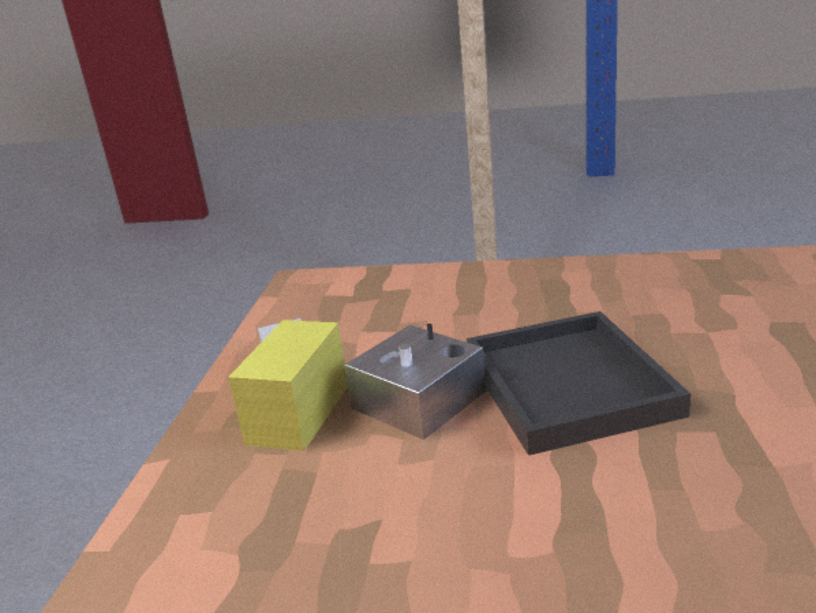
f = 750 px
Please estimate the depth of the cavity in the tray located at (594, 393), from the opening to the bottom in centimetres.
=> 1.3 centimeters
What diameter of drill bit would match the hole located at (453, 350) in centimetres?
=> 2.0 centimeters
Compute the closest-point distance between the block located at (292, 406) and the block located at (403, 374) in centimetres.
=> 1.5 centimeters
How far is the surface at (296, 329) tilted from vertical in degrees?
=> 90 degrees
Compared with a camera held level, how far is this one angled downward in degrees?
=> 25 degrees
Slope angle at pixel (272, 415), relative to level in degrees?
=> 90 degrees
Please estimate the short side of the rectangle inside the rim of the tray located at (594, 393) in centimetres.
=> 10.9 centimeters
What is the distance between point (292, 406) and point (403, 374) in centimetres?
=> 8.2 centimeters
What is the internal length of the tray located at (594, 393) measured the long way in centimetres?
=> 12.9 centimeters
